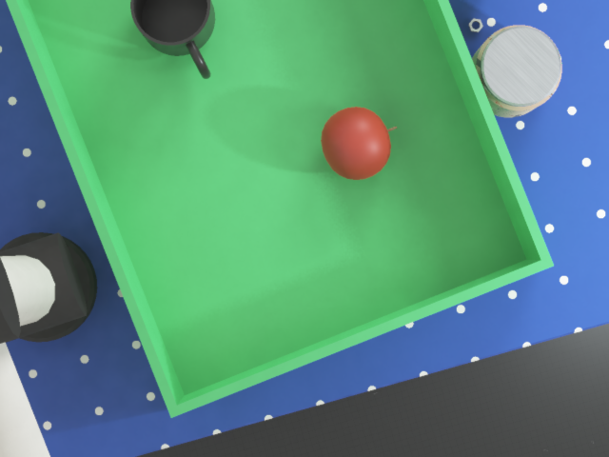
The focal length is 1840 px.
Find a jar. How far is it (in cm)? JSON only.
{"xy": [518, 69], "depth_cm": 179.2}
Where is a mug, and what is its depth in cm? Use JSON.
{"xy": [176, 27], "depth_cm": 190.5}
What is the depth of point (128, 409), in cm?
190.8
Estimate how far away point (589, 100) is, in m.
1.91
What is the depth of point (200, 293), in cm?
190.6
